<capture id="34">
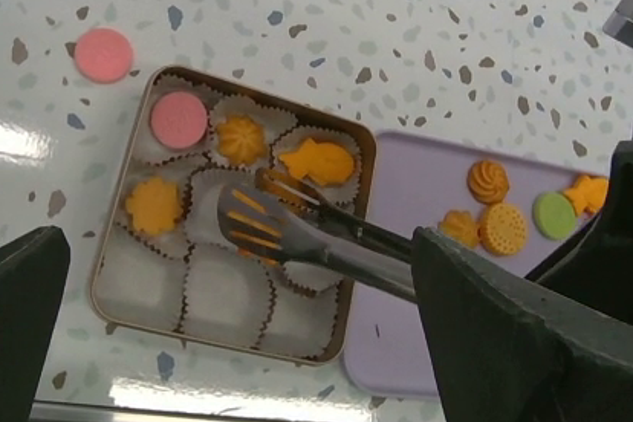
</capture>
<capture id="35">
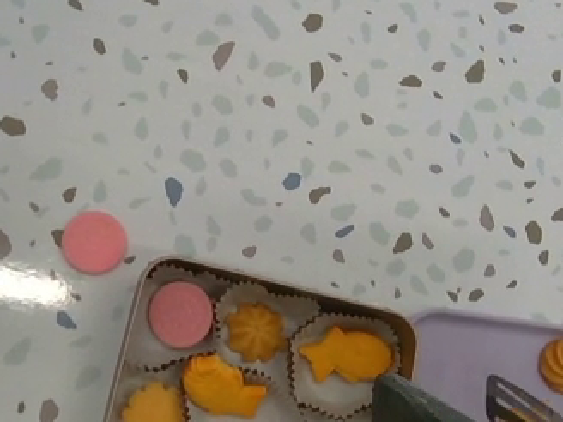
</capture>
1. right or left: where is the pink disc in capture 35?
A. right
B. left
B. left
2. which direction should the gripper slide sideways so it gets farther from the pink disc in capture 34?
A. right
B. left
A. right
